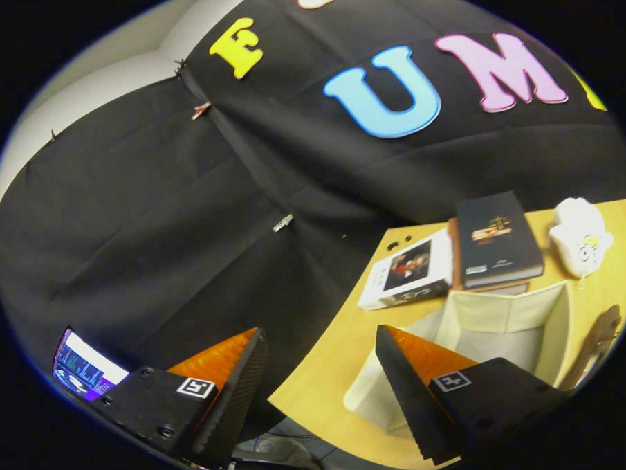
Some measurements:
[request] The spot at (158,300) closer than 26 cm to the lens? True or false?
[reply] False.
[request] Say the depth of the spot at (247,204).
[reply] Approx. 87.6 cm.
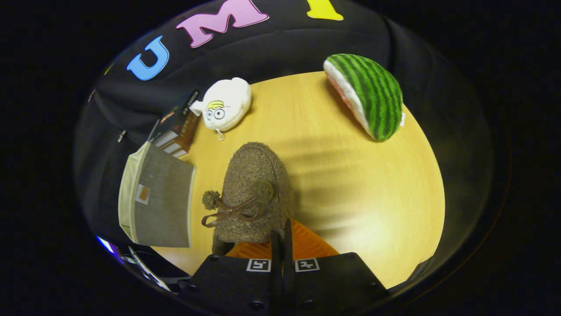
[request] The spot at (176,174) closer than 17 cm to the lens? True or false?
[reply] False.
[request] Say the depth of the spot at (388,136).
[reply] Approx. 23.1 cm.
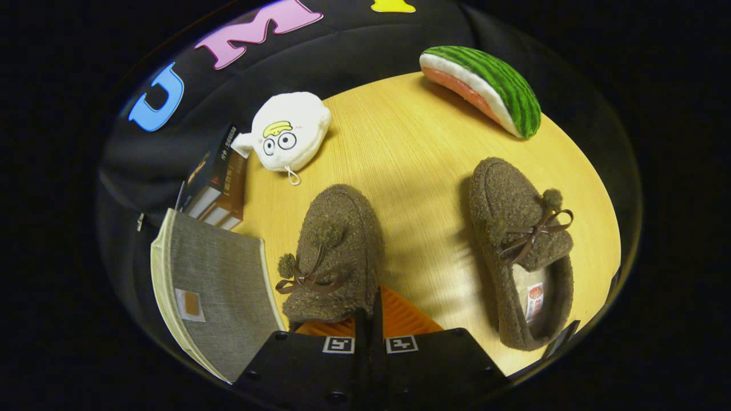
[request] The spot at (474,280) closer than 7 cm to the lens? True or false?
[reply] False.
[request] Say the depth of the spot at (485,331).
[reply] Approx. 14.1 cm.
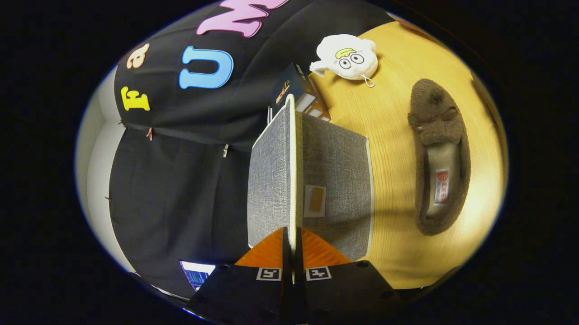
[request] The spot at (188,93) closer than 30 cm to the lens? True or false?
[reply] False.
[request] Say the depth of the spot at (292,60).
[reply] Approx. 47.9 cm.
